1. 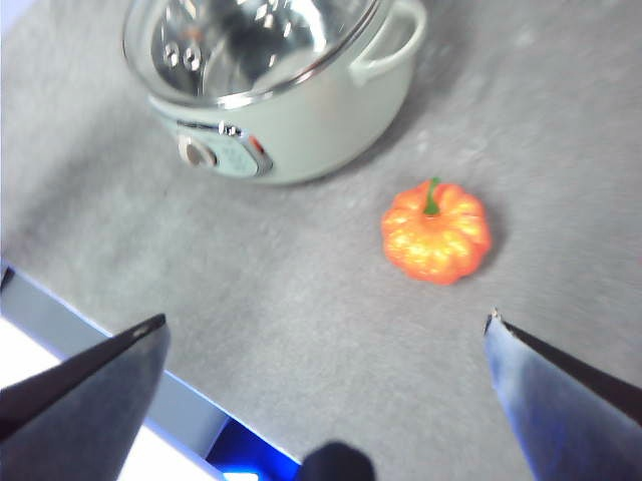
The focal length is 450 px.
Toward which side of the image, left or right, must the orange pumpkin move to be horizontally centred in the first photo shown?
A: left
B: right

A

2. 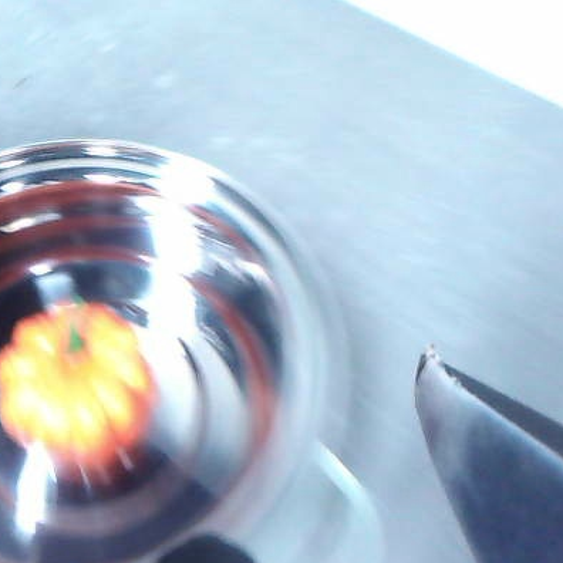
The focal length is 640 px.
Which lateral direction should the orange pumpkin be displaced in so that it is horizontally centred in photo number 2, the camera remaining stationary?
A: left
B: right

B

